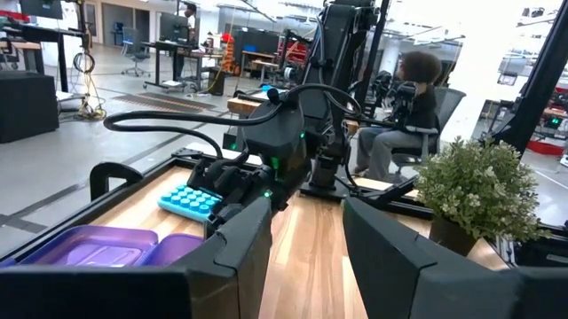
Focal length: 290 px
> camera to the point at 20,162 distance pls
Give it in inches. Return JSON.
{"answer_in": 91.2}
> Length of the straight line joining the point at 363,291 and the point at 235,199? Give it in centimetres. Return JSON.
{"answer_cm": 26.1}
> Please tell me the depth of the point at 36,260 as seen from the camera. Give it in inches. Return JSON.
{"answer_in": 14.4}
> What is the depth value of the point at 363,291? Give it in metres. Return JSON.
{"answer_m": 0.083}
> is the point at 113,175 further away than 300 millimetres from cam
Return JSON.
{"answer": true}
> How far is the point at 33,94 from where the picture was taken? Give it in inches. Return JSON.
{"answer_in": 107.2}
